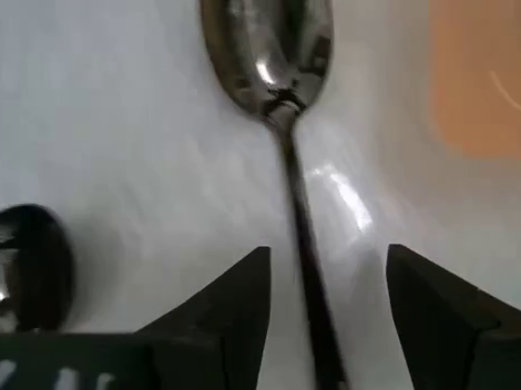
Hand cam up/down from the tool axis for the black spoon at x=286, y=101: Up
axial distance tip to the black spoon at x=286, y=101: 0.032 m
the black spoon at x=286, y=101 lateral position vs fingertips: Left 0.012 m
